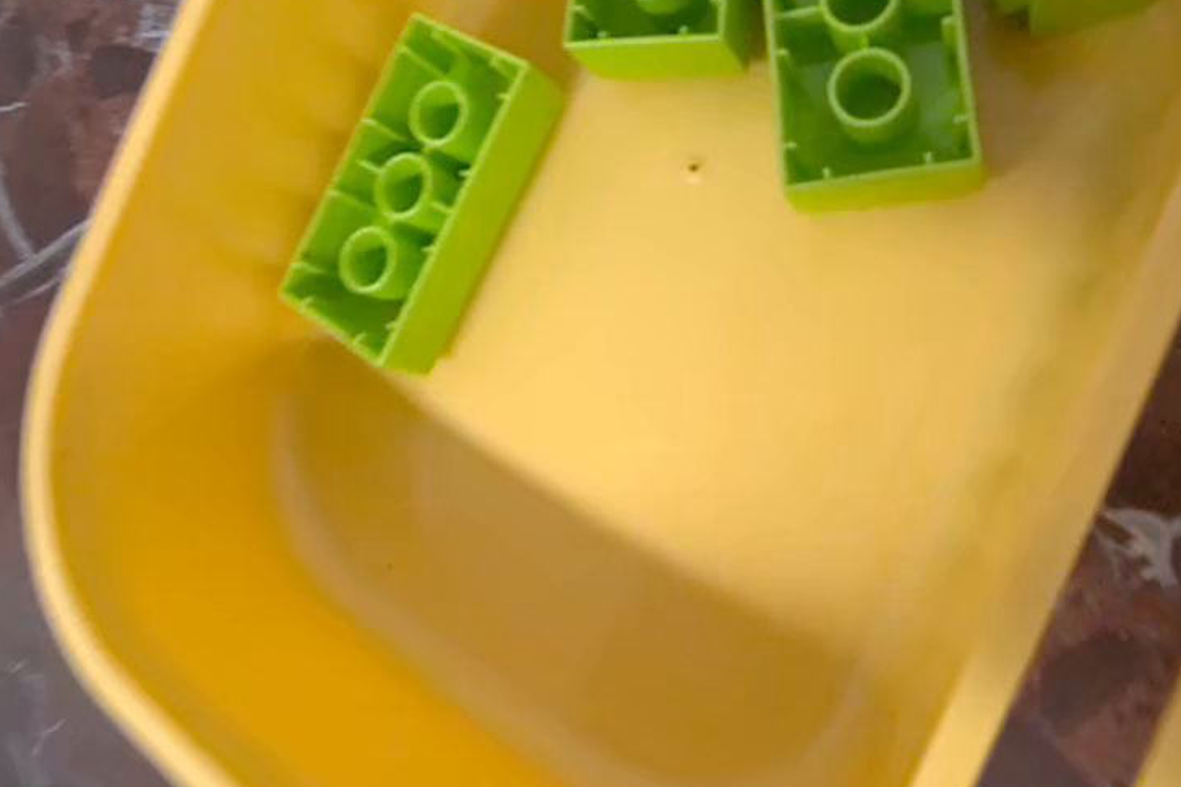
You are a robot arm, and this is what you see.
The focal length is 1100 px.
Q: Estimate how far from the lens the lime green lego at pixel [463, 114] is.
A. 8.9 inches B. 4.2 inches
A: A
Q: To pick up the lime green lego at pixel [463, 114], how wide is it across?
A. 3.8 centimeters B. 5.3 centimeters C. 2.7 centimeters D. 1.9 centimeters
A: A
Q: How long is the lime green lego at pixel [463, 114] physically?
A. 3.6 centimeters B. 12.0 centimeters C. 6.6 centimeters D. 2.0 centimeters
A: C
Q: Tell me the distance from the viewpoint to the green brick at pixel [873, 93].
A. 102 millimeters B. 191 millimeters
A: B
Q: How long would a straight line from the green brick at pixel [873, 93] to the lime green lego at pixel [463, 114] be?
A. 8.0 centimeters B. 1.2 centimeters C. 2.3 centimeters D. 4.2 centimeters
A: A
